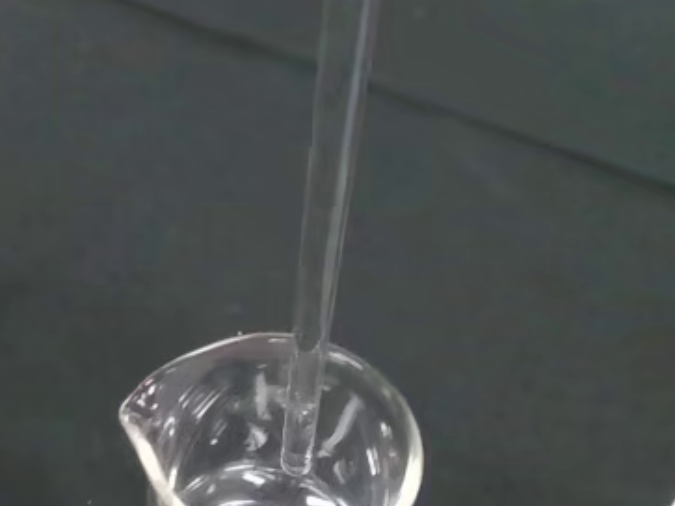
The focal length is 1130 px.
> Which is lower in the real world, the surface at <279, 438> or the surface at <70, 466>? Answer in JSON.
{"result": "surface at <70, 466>"}
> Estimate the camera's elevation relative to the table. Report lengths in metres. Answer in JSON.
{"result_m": 0.326}
